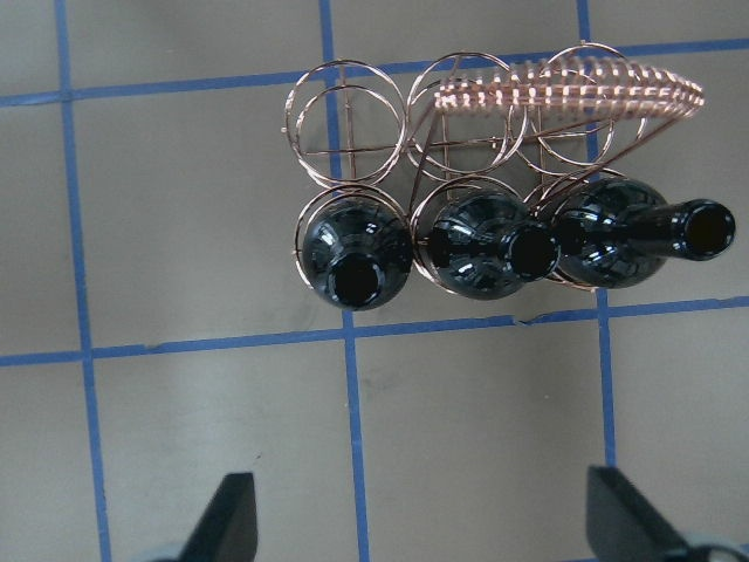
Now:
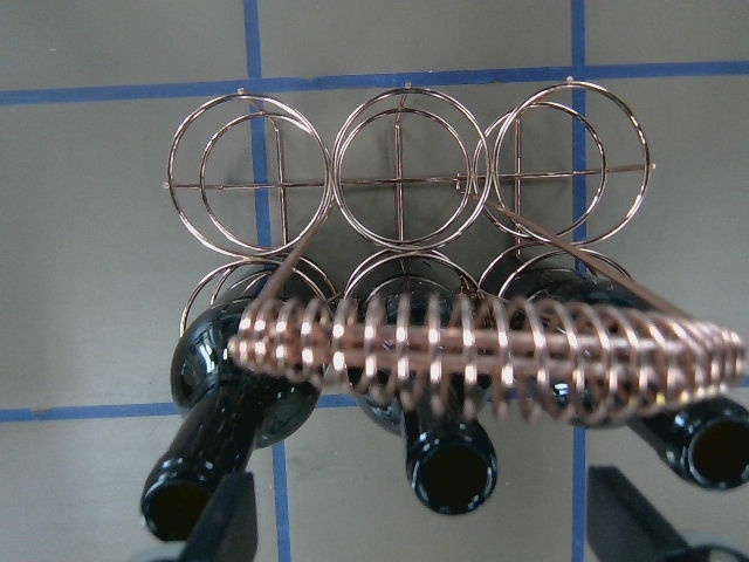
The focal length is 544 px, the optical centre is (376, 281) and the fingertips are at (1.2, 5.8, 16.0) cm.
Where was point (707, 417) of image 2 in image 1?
[691, 209]
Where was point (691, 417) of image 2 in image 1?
[681, 213]
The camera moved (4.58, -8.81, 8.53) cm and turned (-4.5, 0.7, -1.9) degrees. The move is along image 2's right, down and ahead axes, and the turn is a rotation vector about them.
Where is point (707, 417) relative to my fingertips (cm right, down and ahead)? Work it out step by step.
Match in image 1: (691, 209)
Lens distortion: small
Without the rotation = (691, 209) rotated by (4.5, -0.7, 1.9) degrees = (689, 176)
Shift in y = 176 - 417 = -241 px
Pixels from centre = 176 - 281 = -105 px
Depth = (focal length × move down - pixels from centre × move ahead) / shift = (544 × (-8.81) - (-105) × 8.53) / (-241) = (-4792.64 - (-895.65)) / (-241) = -3896.99 / (-241) = 16.2 cm
Right of the camera = (x - centre x) × depth / focal length = (707 - 376) × 16.2 / 544 = 9.9 cm
Down from the camera = (y - centre y) × depth / focal length = (417 - 281) × 16.2 / 544 = 4.0 cm
Offset = (right, down, depth) - fingertips = (9.9, 4.0, 16.2) - (1.2, 5.8, 16.0) = (8.7, -1.8, 0.2) cm
Between the fingers? no
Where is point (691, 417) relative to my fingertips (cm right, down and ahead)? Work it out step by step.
Match in image 1: (681, 213)
Lens distortion: small
Without the rotation = (681, 213) rotated by (4.5, -0.7, 1.9) degrees = (679, 180)
Shift in y = 180 - 417 = -237 px
Pixels from centre = 180 - 281 = -101 px
Depth = (focal length × move down - pixels from centre × move ahead) / shift = (544 × (-8.81) - (-101) × 8.53) / (-237) = (-4792.64 - (-861.53)) / (-237) = -3931.11 / (-237) = 16.6 cm
Right of the camera = (x - centre x) × depth / focal length = (691 - 376) × 16.6 / 544 = 9.6 cm
Down from the camera = (y - centre y) × depth / focal length = (417 - 281) × 16.6 / 544 = 4.2 cm
Offset = (right, down, depth) - fingertips = (9.6, 4.2, 16.6) - (1.2, 5.8, 16.0) = (8.4, -1.6, 0.6) cm
Between the fingers? no
